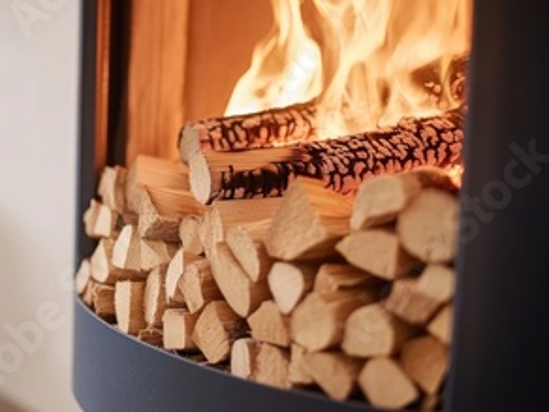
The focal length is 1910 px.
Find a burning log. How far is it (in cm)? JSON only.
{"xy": [299, 119], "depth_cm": 166.9}
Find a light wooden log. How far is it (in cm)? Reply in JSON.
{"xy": [329, 158], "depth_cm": 157.8}
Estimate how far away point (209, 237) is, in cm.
155.8
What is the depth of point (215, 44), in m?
1.727
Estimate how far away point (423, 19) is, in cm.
161.3
